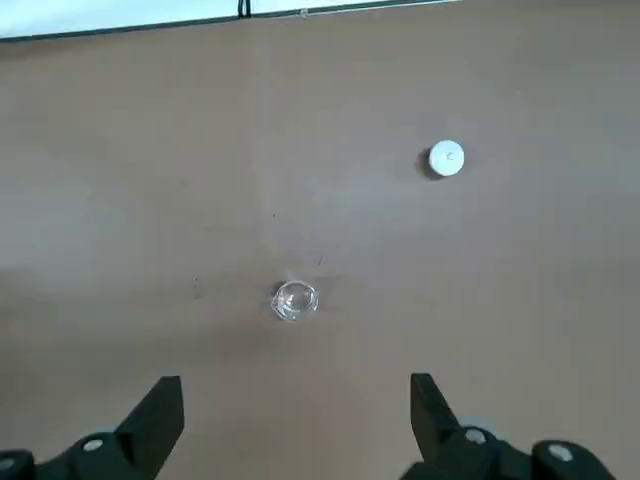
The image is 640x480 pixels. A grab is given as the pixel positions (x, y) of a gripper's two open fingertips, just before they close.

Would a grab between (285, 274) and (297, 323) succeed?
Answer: Yes

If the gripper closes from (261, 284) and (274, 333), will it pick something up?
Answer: No

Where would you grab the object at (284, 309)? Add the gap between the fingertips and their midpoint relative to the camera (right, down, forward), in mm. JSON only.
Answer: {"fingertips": [[269, 304], [320, 290]], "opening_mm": 81, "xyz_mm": [-40, 86, 596]}

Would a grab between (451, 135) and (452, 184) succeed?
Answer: Yes

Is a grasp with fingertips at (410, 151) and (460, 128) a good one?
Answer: No

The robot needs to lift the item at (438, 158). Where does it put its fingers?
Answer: [[431, 139], [453, 180]]

